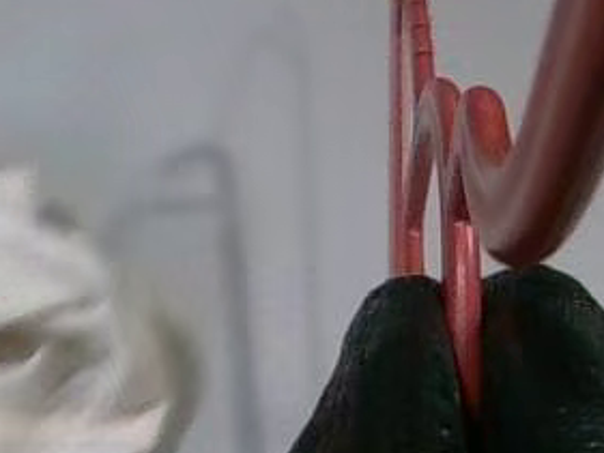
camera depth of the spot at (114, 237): 27.2 cm.
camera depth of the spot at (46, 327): 21.9 cm.
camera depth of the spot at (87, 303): 23.1 cm.
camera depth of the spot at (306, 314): 26.4 cm.
